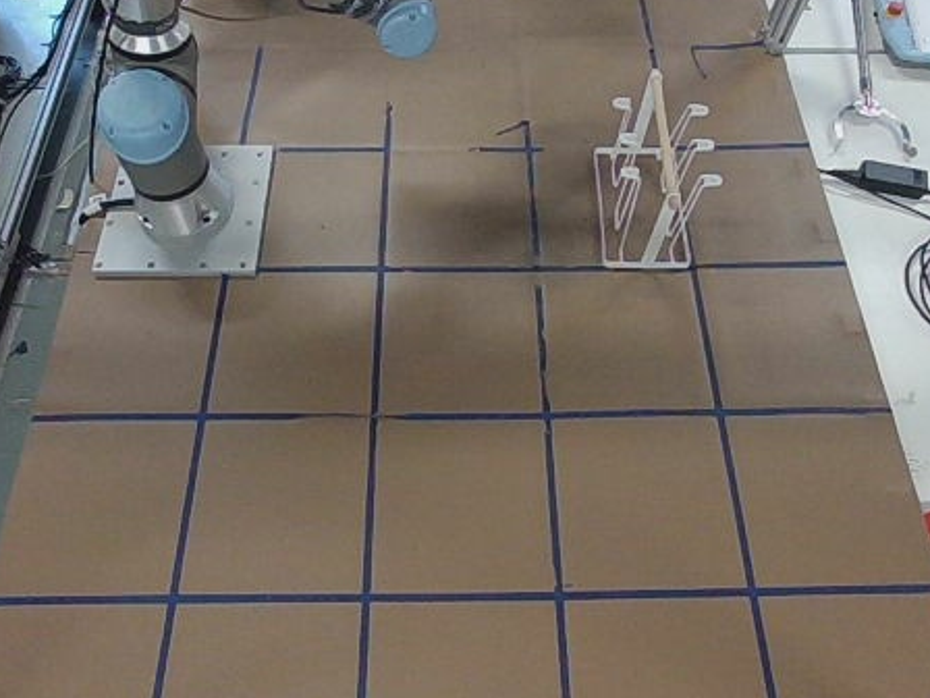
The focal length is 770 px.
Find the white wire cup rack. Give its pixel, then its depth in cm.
(646, 200), 123.2 cm
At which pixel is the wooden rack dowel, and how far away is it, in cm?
(669, 173), 104.7 cm
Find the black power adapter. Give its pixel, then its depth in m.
(904, 179), 1.331 m
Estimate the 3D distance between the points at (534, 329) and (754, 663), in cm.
50.4
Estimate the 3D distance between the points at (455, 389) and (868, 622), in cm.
58.5
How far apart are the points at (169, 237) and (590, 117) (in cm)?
72.9
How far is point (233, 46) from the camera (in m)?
1.422
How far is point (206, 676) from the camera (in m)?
0.905
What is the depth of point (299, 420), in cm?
106.0
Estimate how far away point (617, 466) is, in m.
1.025
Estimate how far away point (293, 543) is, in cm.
97.8
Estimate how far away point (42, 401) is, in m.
1.072
